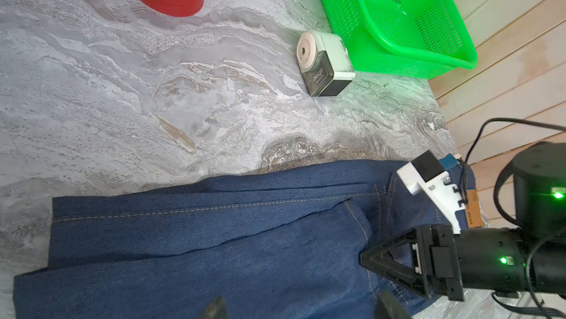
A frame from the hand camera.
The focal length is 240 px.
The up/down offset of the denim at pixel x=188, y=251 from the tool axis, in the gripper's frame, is 8 cm down.
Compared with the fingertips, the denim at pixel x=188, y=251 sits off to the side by 11 cm to the left.
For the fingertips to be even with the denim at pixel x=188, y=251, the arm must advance 11 cm.
